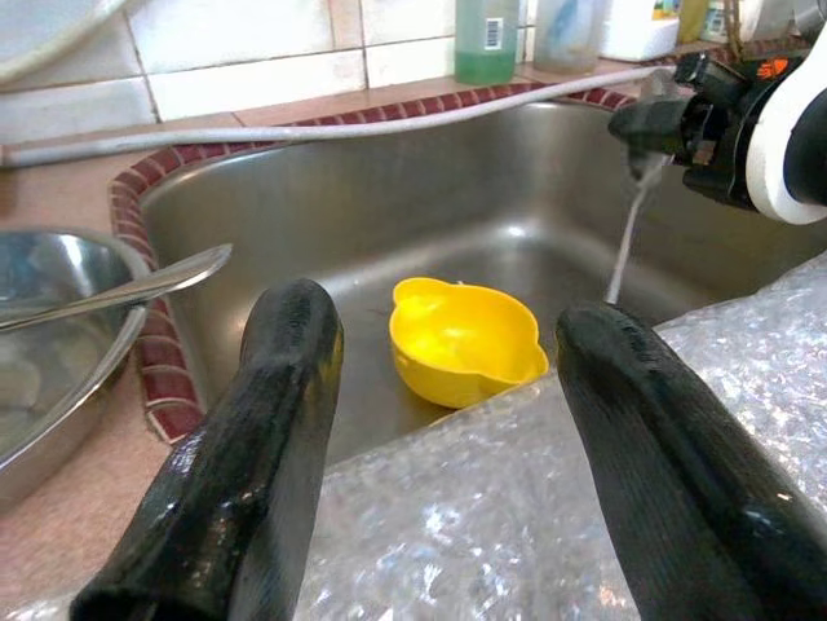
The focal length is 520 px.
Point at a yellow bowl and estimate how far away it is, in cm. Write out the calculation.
Position in the image: (463, 339)
Opposite edges: (394, 356), (533, 315)
Size in the image = sqrt((533 - 394)^2 + (356 - 315)^2) = 145 px
Physical size ≈ 11.0 cm
Distance = focal length * physical size / size in the image = 520 * 11.0 / 145 = 39.4 cm
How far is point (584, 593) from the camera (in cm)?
9.6
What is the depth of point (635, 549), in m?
0.07
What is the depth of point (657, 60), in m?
0.58
